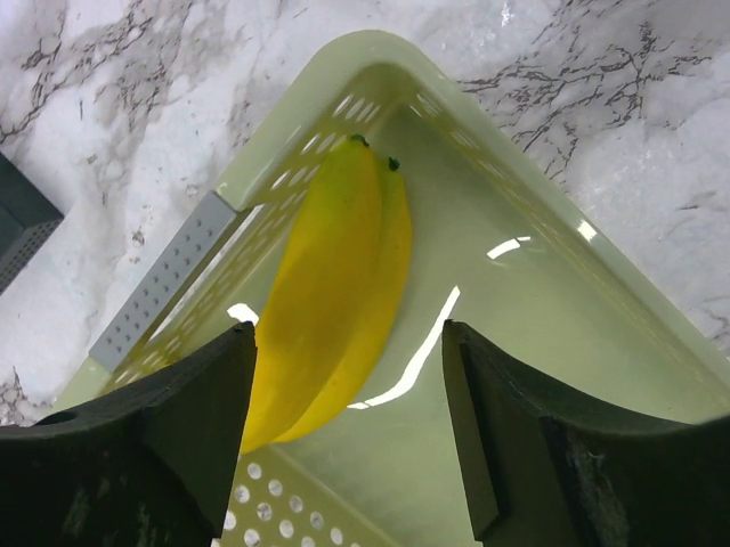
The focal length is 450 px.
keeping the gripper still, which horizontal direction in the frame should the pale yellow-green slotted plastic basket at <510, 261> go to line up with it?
left
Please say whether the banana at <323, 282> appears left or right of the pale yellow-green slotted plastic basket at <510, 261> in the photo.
left
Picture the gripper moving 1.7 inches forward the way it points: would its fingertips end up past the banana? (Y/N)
Y
